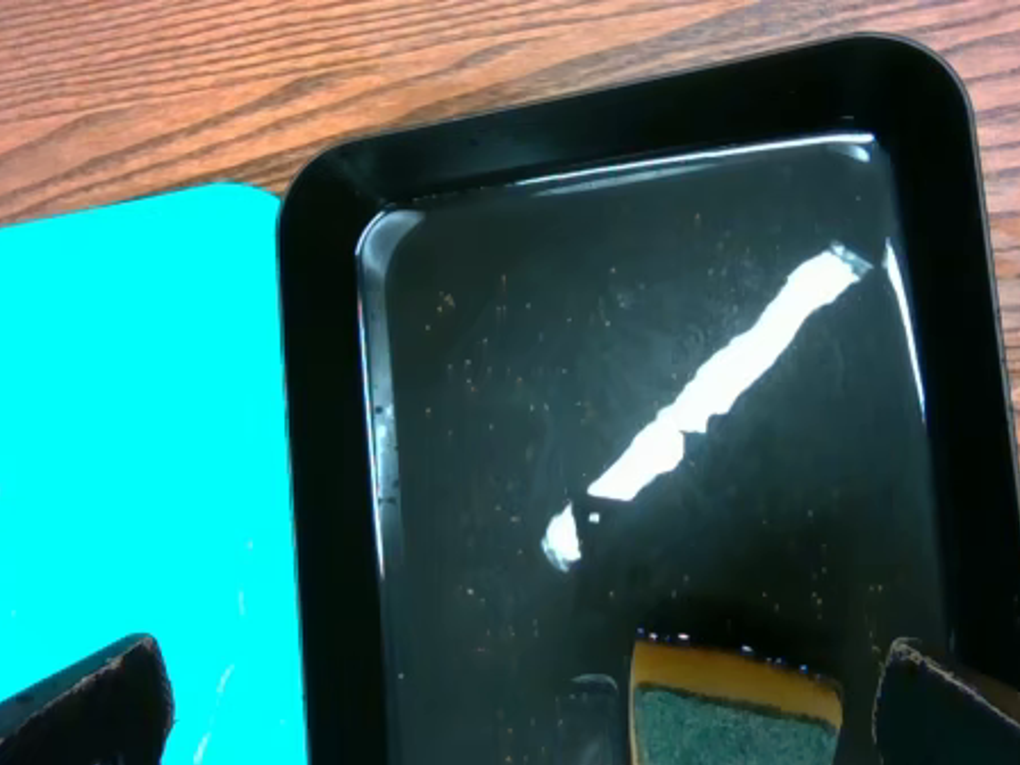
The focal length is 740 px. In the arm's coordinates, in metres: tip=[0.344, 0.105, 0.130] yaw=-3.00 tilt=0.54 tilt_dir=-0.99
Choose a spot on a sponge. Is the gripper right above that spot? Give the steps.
Sponge: at (736, 716)
Spot straight below the gripper: (630, 545)
Offset right in the image ≈ 0.030 m
Offset up in the image ≈ -0.041 m
Image right, in the arm's axes = (cos(yaw), sin(yaw)) = (cos(-3.00), sin(-3.00)) = (-0.990, -0.141)
Image up, in the arm's axes = (-sin(yaw), cos(yaw)) = (0.141, -0.990)
Move = offset right × image right + offset up × image up = 0.030 × (-0.990, -0.141) + (-0.041) × (0.141, -0.990) = (-0.035, 0.036) m
Target = tip + move = (0.344, 0.105) + (-0.035, 0.036) = (0.309, 0.141) m
Length of the move = √((-0.035)² + 0.036²) = 0.050 m
Lined up (within 0.02 m)? 0.050 ≥ 0.02, so no
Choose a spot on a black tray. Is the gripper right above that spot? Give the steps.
Black tray: at (538, 251)
Spot straight below the gripper: (630, 545)
Offset right in the image ≈ -0.029 m
Offset up in the image ≈ 0.092 m
Image right, in the arm's axes = (cos(yaw), sin(yaw)) = (cos(-3.00), sin(-3.00)) = (-0.990, -0.141)
Image up, in the arm's axes = (-sin(yaw), cos(yaw)) = (0.141, -0.990)
Move = offset right × image right + offset up × image up = -0.029 × (-0.990, -0.141) + 0.092 × (0.141, -0.990) = (0.042, -0.087) m
Target = tip + move = (0.344, 0.105) + (0.042, -0.087) = (0.386, 0.018) m
Length of the move = √(0.042² + (-0.087)²) = 0.097 m
Lined up (within 0.02 m)? 0.097 ≥ 0.02, so no
